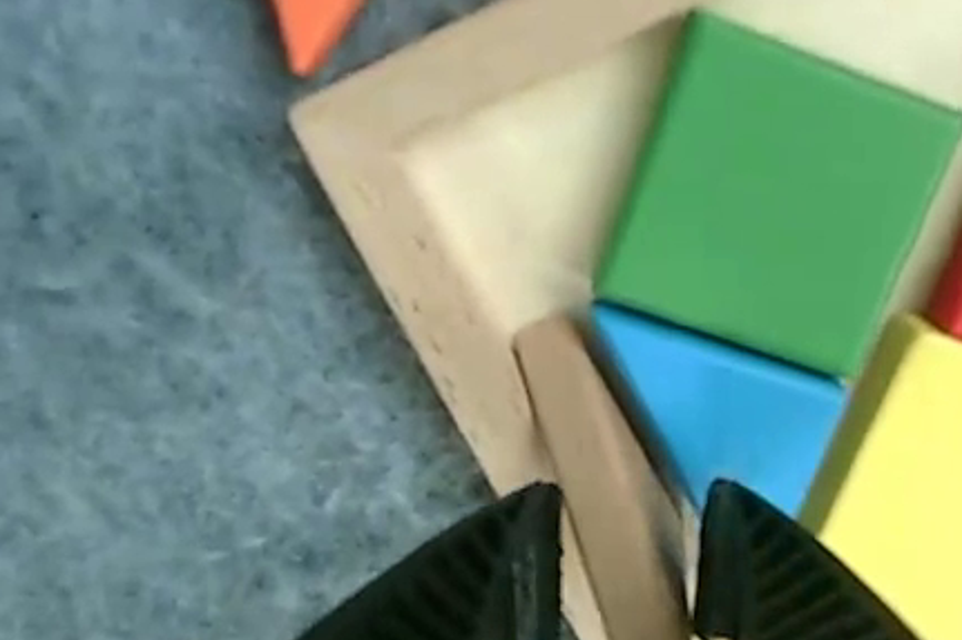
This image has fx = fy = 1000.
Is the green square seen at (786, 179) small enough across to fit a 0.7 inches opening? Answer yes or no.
no
